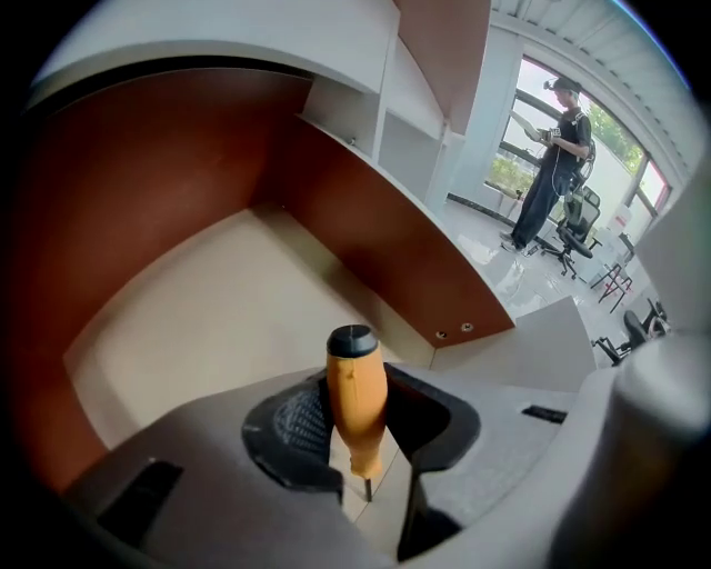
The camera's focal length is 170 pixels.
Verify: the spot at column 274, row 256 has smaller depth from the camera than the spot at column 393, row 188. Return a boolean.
false
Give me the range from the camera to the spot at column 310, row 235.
Close to 19.1 cm.
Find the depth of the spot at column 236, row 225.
It's 15.1 cm away.
